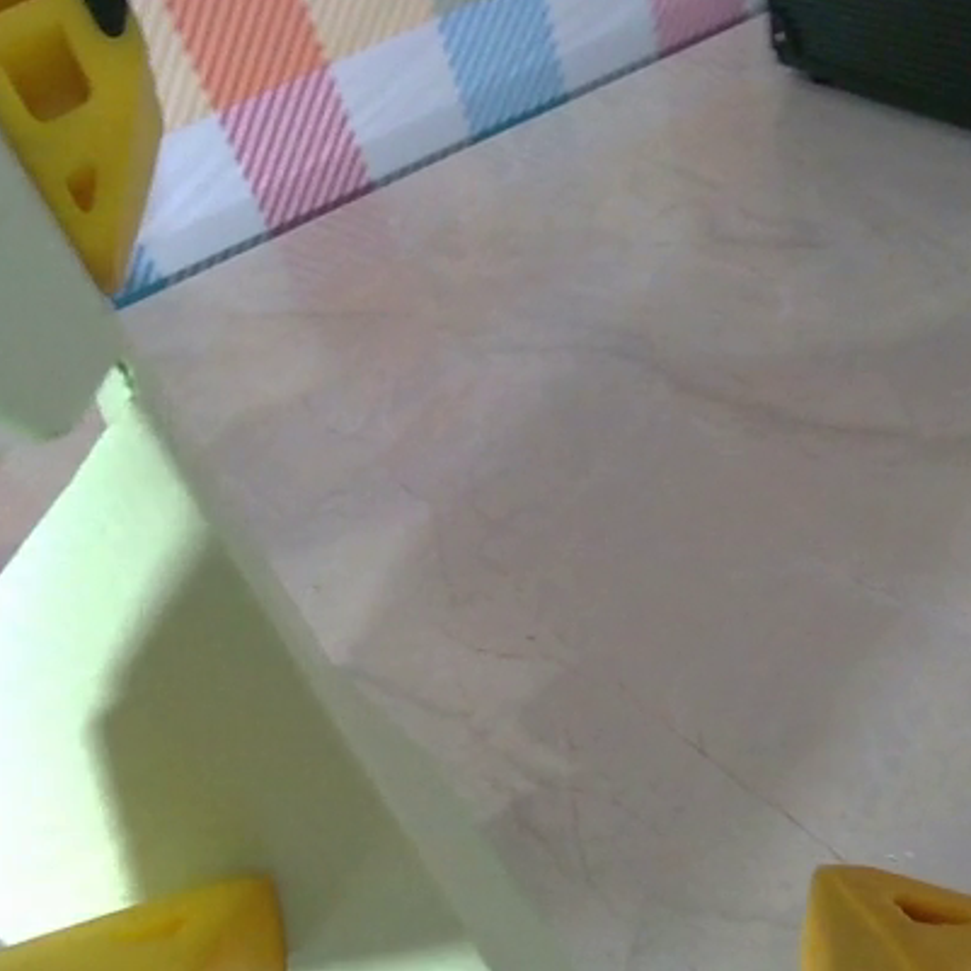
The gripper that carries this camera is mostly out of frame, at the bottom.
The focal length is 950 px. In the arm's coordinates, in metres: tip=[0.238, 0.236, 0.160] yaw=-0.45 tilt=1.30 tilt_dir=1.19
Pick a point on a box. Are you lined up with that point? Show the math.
Box: at (366, 783)
Where the gripper would land if lowered straight down: below the image
Error right in the image ≈ -0.012 m
Error up in the image ≈ 0.006 m
Image right, in the arm's axes = (cos(yaw), sin(yaw)) = (cos(-0.45), sin(-0.45)) = (0.900, -0.435)
Image up, in the arm's axes = (-sin(yaw), cos(yaw)) = (0.435, 0.900)
Move = error right × image right + error up × image up = -0.012 × (0.900, -0.435) + 0.006 × (0.435, 0.900) = (-0.008, 0.011) m
New position = tip + move = (0.238, 0.236) + (-0.008, 0.011) = (0.230, 0.247) m
Length of the move = √((-0.008)² + 0.011²) = 0.014 m
Lined up (within 0.02 m)? 0.014 < 0.02, so yes
